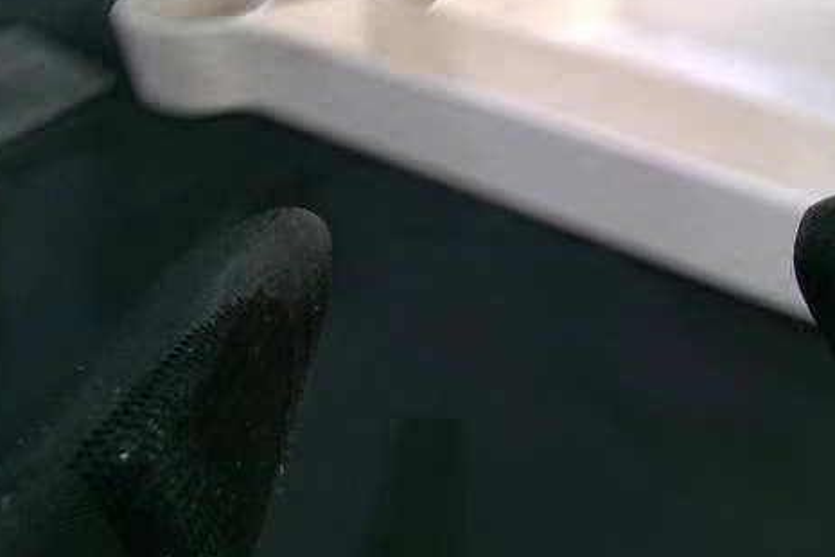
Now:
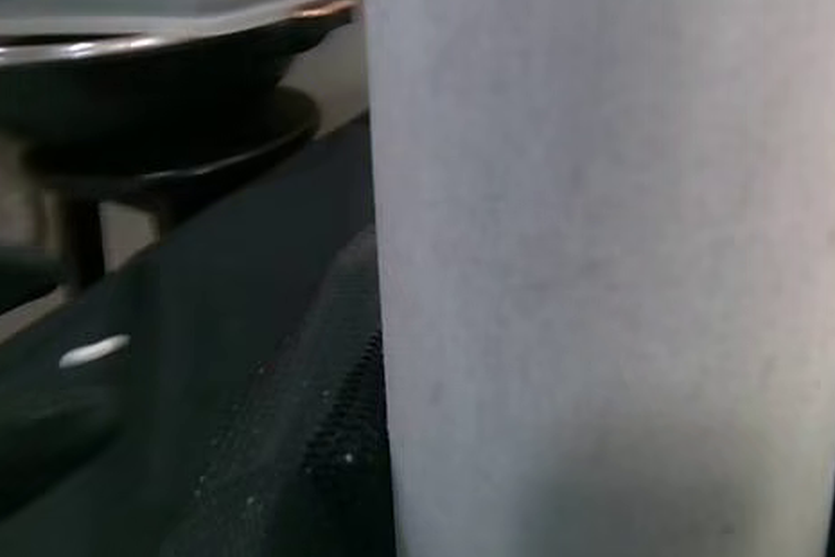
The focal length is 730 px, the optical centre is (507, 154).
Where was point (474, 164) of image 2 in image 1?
out of view
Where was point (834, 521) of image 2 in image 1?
out of view
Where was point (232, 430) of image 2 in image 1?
on the gripper
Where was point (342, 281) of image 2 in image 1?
on the gripper
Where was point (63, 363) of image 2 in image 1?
out of view
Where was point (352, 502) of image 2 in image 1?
out of view
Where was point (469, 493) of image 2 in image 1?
out of view
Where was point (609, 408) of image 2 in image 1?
out of view
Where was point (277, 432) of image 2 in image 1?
on the gripper
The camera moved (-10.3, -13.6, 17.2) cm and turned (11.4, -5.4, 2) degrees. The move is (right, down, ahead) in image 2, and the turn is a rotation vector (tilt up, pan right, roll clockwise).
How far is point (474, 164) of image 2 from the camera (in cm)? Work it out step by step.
Same point in image 1: out of view, so can't triangulate
Estimated depth ≈ 5.4 cm
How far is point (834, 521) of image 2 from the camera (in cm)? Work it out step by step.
Same point in image 1: out of view, so can't triangulate
Estimated depth ≈ 6.2 cm
